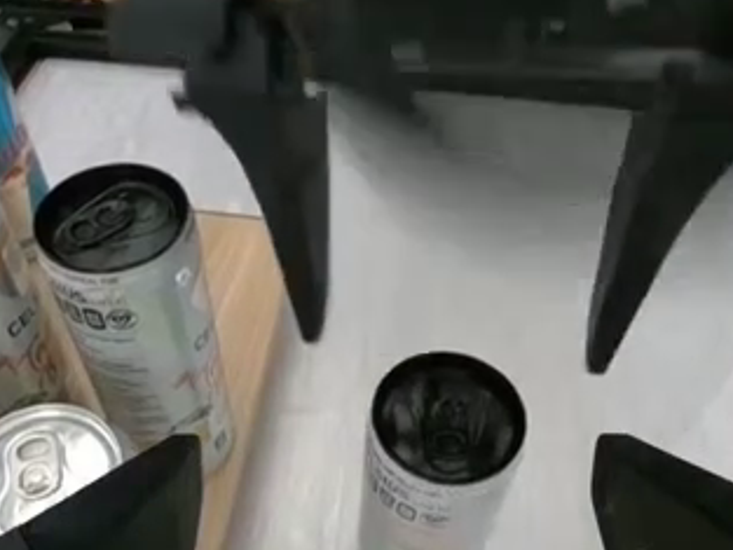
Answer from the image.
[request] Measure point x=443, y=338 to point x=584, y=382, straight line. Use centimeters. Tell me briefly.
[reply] They're about 9 cm apart.
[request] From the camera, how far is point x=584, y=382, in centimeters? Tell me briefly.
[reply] About 47 cm.
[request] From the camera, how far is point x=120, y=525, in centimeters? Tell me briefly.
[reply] Point x=120, y=525 sits about 7 cm away.
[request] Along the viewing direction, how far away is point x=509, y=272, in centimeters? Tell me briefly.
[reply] 53 cm or so.
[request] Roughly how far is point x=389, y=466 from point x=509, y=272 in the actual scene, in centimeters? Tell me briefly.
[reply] That's roughly 30 cm.
